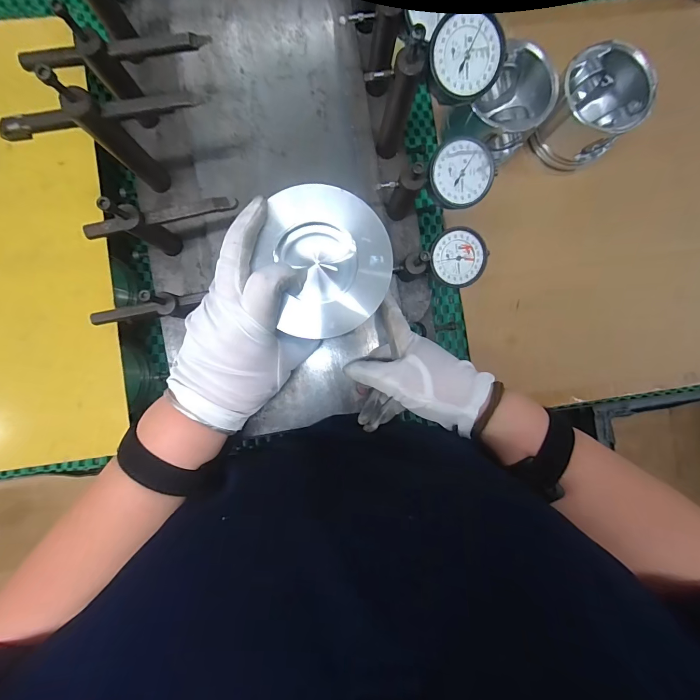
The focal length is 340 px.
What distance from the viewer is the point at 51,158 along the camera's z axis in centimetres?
38.3

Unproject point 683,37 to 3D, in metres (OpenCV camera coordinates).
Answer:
(0.509, -0.478, 0.523)

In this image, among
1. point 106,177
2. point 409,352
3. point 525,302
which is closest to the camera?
point 409,352

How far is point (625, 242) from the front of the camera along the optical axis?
54.2 cm

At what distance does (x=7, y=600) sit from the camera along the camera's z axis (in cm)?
22.0

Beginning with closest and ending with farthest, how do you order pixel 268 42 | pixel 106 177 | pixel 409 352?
pixel 409 352 → pixel 268 42 → pixel 106 177

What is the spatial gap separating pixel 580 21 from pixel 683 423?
1219mm

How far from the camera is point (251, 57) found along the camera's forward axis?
13.59 inches

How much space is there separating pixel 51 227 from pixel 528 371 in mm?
626

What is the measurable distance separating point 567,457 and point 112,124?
0.419m

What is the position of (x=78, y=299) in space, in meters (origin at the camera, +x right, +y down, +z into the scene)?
(-0.310, -0.057, 0.391)

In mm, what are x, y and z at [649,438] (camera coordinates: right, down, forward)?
(972, 289, 1111)

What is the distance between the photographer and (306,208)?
25.1cm

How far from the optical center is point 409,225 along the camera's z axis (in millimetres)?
362

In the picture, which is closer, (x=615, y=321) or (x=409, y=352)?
(x=409, y=352)

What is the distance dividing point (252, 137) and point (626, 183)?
57.5cm

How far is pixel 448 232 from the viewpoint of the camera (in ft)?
1.038

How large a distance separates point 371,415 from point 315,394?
63 mm

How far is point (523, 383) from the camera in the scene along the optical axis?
0.484 metres

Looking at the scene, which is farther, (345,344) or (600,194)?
(600,194)

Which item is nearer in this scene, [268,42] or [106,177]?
[268,42]

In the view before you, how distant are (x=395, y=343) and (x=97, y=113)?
281 millimetres

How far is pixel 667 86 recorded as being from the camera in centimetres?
52.6
